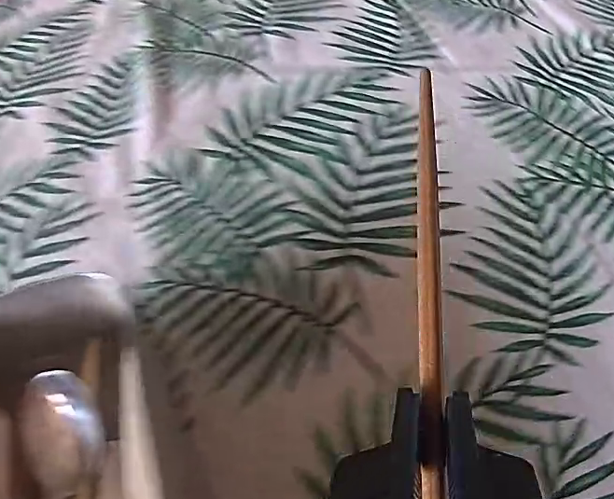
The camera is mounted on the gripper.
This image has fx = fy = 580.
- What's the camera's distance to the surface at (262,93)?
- about 359 mm
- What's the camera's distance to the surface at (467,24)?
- about 389 mm
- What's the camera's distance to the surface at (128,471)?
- about 224 mm
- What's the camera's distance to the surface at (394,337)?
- about 252 mm
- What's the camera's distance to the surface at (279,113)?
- about 345 mm
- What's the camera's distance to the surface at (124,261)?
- about 292 mm
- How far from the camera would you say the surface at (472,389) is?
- about 233 mm
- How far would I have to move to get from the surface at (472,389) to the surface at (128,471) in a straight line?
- about 153 mm
